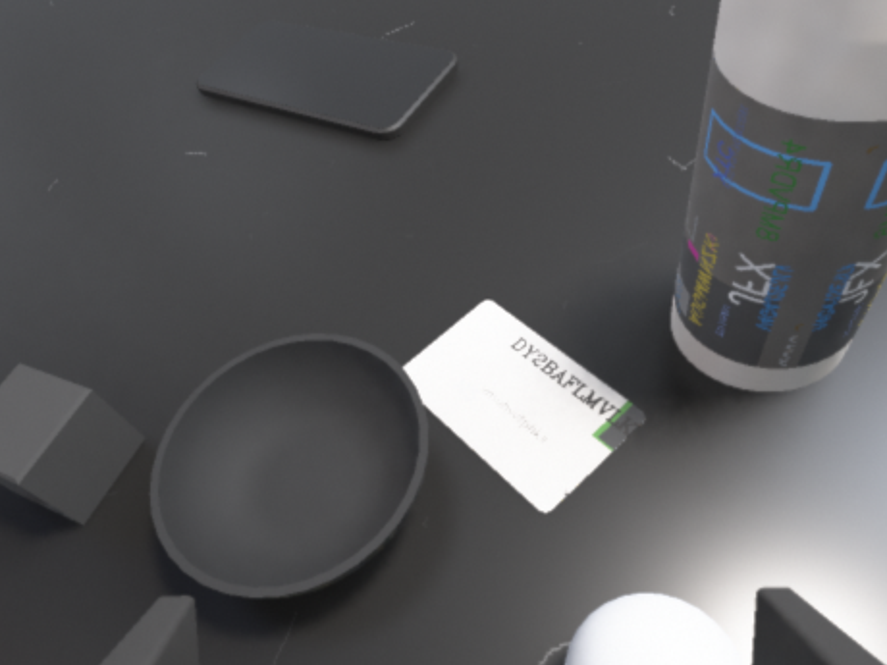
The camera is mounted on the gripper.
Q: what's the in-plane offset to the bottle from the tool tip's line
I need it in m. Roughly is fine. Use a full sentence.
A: To center the bottle on the tool axis, the gripper moves 0.08m right and 0.11m up.
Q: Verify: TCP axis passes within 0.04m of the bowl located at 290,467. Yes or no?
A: no
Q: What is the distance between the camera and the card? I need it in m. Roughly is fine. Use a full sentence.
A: In this image, the depth of the card is roughly 0.26m.
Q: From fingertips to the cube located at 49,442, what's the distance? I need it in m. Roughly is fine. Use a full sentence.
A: The gap from the gripper tips to the cube located at 49,442 is around 0.19m.
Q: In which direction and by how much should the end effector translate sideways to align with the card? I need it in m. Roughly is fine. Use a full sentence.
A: The lateral move that lines the hand up with the card is 0.03m right.
